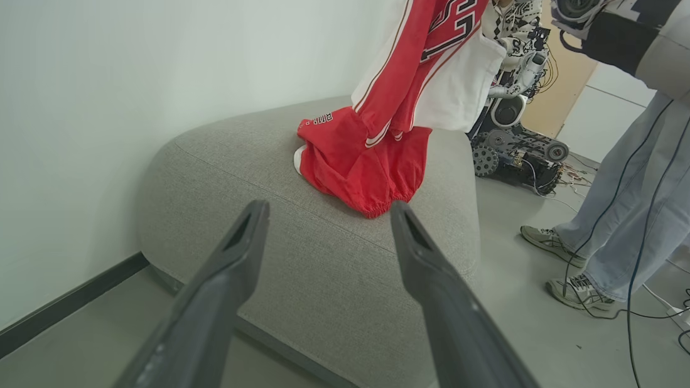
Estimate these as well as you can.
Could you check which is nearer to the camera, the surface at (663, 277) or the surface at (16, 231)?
The surface at (16, 231)

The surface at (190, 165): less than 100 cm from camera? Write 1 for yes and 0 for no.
1

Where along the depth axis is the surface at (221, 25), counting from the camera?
Roughly 53.5 cm

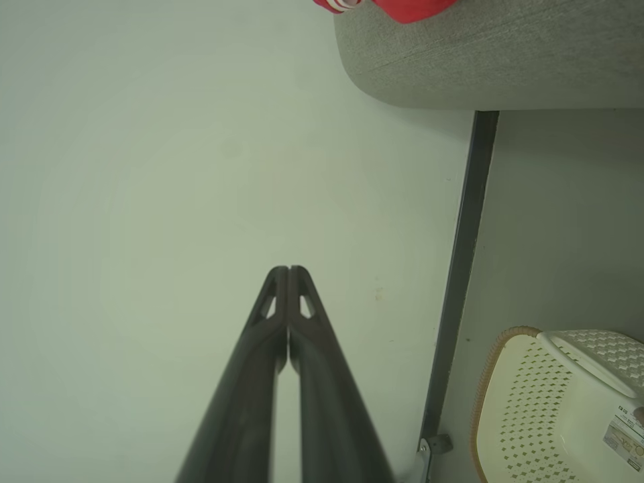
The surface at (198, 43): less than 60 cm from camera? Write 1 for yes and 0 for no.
1

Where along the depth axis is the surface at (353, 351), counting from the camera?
Roughly 75.4 cm

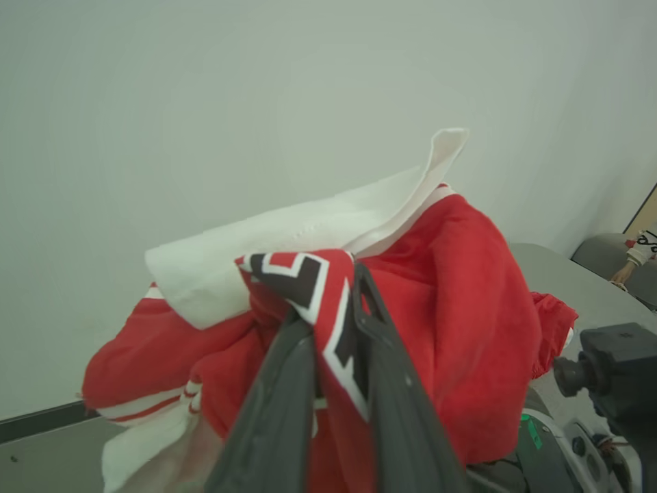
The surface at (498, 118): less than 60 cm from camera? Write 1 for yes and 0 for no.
0

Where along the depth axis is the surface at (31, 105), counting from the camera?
Roughly 33.9 cm

